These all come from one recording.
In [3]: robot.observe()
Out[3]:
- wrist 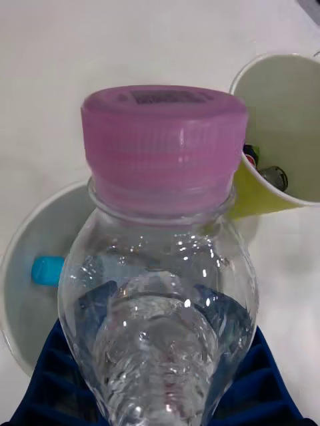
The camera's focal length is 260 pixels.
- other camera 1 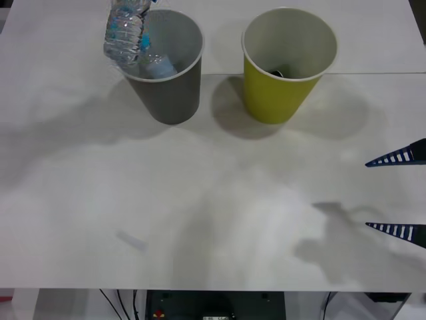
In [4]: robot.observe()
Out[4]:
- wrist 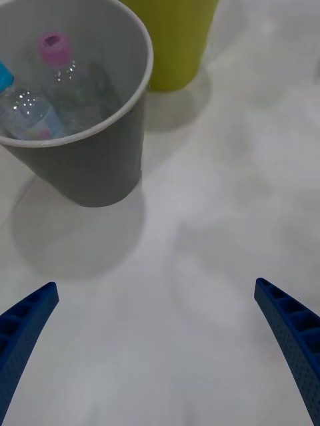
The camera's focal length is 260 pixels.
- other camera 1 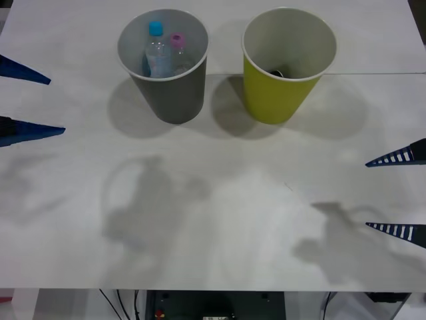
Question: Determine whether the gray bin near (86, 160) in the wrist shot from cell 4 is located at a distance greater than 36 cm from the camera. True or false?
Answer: False

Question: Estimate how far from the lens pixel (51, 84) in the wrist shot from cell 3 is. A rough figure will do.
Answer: Pixel (51, 84) in the wrist shot from cell 3 sits about 49 cm away.

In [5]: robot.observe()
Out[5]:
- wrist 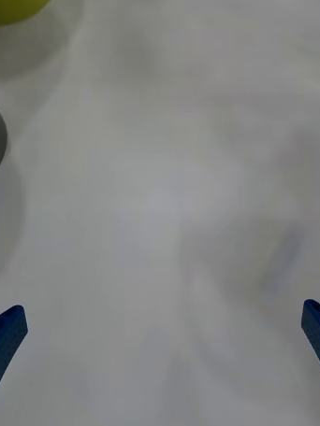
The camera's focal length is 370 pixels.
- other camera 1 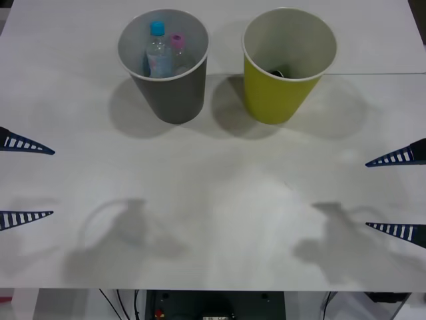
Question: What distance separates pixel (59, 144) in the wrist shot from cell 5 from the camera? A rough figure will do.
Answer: 43 cm or so.

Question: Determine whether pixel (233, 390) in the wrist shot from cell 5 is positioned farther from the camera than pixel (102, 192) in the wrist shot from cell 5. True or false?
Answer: False

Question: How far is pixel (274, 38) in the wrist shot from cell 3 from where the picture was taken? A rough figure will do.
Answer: 62 cm or so.

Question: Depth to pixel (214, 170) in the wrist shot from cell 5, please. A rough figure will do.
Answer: It's roughly 40 cm from the lens.

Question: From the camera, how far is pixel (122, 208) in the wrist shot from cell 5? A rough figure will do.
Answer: That's 39 cm.

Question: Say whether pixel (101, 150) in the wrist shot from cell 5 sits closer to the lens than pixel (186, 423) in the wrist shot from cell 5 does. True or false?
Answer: False

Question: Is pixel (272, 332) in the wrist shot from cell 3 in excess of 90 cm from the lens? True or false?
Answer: False

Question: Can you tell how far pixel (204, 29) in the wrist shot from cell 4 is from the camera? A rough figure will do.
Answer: Roughly 42 cm.

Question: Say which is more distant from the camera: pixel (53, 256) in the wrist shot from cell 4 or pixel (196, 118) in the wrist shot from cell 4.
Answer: Pixel (196, 118) in the wrist shot from cell 4 is farther.

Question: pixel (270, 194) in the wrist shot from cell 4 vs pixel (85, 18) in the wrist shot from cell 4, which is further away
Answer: Looks like pixel (270, 194) in the wrist shot from cell 4.

